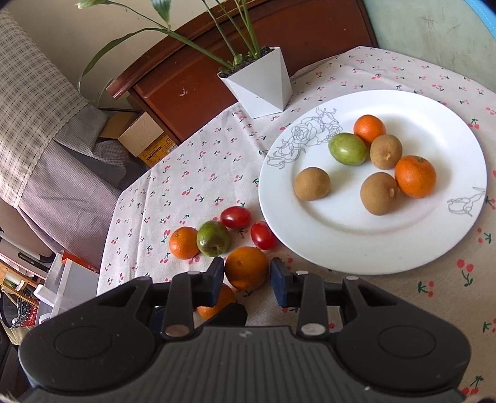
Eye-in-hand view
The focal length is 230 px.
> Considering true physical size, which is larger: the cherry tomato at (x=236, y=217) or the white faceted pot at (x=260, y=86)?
white faceted pot
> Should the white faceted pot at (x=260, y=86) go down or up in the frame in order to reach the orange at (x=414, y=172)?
down
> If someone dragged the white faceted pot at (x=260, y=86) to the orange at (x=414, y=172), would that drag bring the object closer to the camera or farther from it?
closer
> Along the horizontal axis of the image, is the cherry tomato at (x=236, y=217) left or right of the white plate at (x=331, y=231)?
left
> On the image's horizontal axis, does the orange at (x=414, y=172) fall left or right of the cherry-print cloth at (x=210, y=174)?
right
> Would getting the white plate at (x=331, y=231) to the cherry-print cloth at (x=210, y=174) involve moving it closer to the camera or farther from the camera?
farther
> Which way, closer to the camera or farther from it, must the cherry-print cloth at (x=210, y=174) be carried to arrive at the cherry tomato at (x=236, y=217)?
closer
